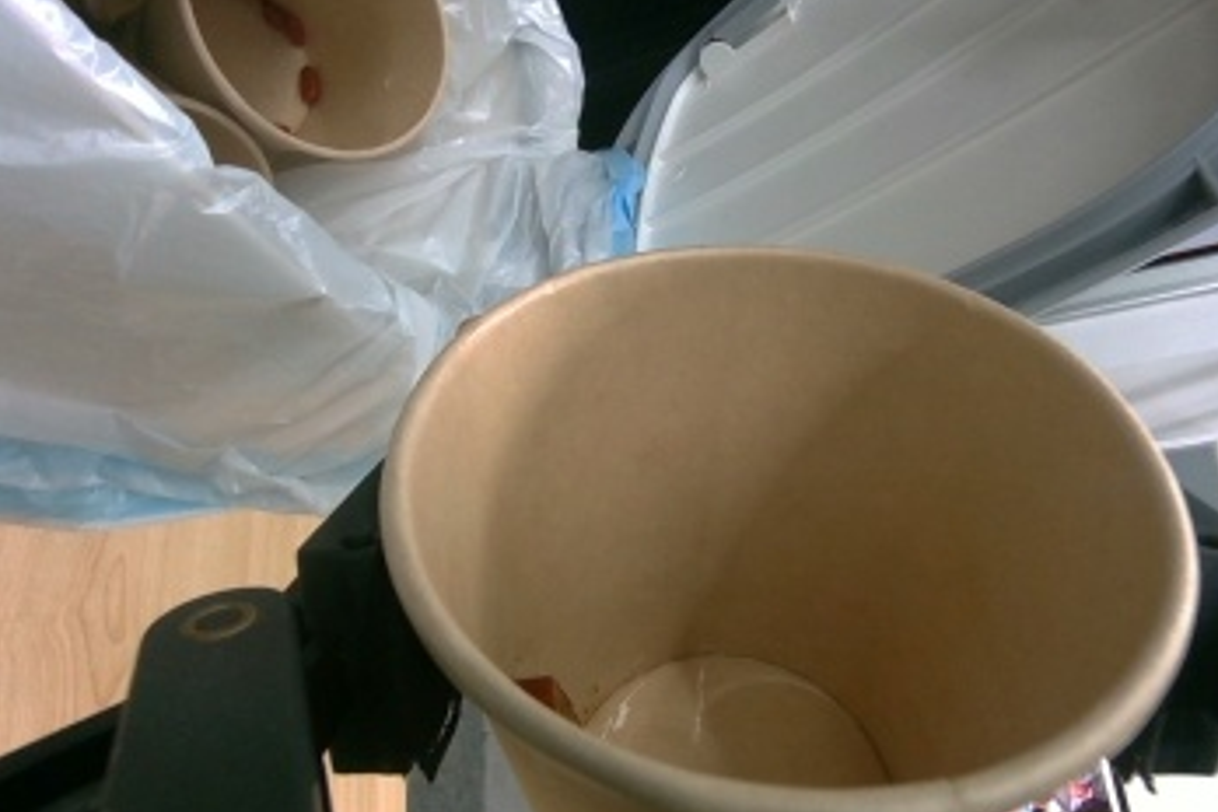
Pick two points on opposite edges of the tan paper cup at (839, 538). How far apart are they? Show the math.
True span ≈ 7.1 cm
Opposite edges: (386, 538), (1191, 538)
Span in pixels = 1191 - 386 = 805 px
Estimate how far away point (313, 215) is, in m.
0.234
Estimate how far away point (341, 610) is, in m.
0.070
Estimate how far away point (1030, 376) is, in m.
0.088
